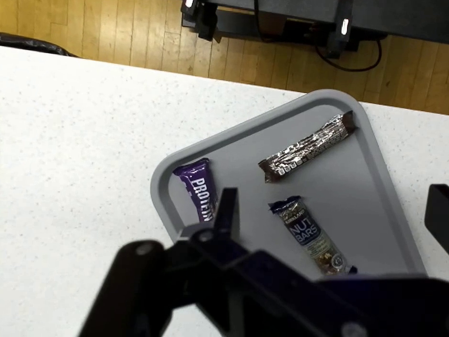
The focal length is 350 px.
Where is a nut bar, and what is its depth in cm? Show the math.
Pixel: (310, 236)
Endpoints: (300, 244), (321, 228)
Size in the image = √((321 − 300)² + (244 − 228)²) = 26 px
Physical size ≈ 3.6 cm
Depth = focal length × physical size / size in the image = 350 × 3.6 / 26 = 48.5 cm
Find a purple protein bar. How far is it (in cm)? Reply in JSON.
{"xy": [199, 188], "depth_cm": 45.7}
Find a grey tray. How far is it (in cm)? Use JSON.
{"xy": [360, 203], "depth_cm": 48.5}
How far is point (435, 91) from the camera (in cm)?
130.3
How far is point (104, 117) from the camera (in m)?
0.466
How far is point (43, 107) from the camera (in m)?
0.463
